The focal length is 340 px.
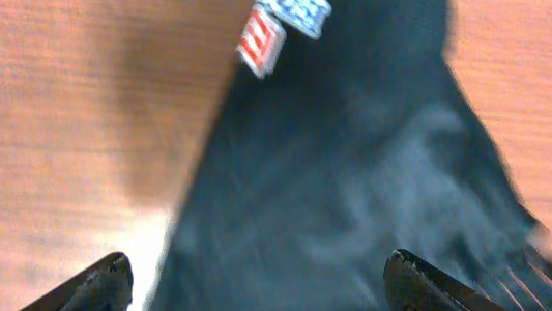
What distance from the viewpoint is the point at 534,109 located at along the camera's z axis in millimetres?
193

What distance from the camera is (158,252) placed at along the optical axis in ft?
0.512

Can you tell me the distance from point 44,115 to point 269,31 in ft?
0.356

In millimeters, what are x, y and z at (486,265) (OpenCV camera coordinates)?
(118, 62, 195)

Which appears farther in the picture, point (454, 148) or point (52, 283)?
point (454, 148)

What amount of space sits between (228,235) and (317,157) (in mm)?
58

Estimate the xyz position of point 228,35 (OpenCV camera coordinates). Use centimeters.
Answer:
(-2.2, -5.6, 15.5)

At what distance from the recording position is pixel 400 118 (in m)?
0.176

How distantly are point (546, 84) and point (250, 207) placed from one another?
0.586 ft

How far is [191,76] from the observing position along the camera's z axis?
153 mm

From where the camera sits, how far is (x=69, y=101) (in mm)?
143

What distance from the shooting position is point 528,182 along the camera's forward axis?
196 millimetres

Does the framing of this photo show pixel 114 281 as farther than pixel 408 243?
No

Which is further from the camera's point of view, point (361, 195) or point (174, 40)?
point (361, 195)

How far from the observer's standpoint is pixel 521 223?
0.197m

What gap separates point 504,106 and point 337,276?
0.130m

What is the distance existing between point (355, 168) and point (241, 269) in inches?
2.98

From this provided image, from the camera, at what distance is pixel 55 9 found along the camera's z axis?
13.9 cm

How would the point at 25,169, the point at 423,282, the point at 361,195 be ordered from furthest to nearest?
the point at 361,195 > the point at 25,169 > the point at 423,282

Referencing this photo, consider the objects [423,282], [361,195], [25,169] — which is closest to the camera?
[423,282]

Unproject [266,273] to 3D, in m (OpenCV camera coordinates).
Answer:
(-0.005, 0.058, 0.168)

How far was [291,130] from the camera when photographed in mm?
165

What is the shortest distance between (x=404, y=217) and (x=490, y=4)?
0.401 feet
